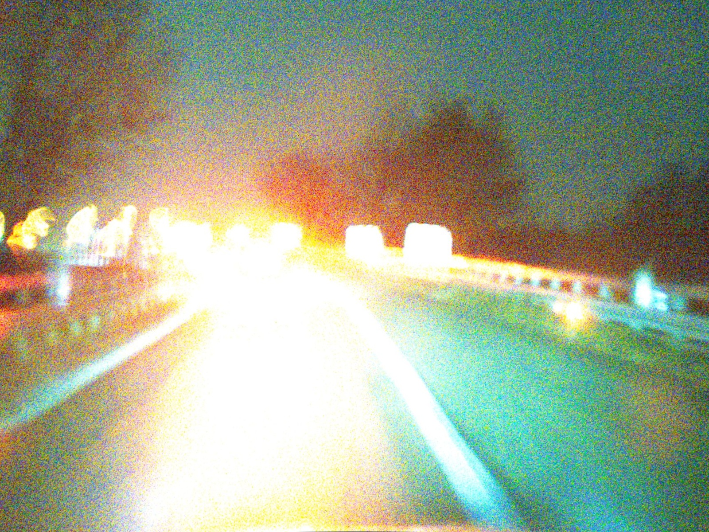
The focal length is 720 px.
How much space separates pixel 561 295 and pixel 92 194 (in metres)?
25.9

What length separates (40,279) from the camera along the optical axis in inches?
437

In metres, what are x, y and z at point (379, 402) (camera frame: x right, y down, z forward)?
(0.25, 1.34, 7.39)

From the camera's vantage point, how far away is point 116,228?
7912 cm

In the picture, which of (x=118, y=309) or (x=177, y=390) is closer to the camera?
(x=177, y=390)

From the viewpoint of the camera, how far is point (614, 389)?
8.31 m

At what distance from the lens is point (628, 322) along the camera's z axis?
12215 mm

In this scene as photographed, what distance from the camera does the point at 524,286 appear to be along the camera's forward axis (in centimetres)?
1787

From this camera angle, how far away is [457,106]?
39.8 metres

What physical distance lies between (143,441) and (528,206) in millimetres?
35019

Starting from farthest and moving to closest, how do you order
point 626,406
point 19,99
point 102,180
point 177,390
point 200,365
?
point 102,180, point 19,99, point 200,365, point 177,390, point 626,406

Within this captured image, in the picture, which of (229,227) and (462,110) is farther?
(229,227)

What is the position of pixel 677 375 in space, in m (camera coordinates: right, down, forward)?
(4.20, 1.35, 9.29)

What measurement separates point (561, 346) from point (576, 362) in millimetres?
1531

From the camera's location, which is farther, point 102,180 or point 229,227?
point 229,227

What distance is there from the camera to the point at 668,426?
662cm

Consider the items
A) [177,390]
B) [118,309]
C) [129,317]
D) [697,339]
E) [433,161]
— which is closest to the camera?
[177,390]

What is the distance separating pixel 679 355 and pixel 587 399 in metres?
3.46

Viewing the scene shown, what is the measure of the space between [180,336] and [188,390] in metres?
4.88

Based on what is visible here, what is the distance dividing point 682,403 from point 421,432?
3057mm

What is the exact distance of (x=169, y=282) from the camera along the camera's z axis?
25.2m

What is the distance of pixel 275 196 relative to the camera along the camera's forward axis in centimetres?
5522

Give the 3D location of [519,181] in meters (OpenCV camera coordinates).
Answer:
(8.71, -4.23, 37.81)
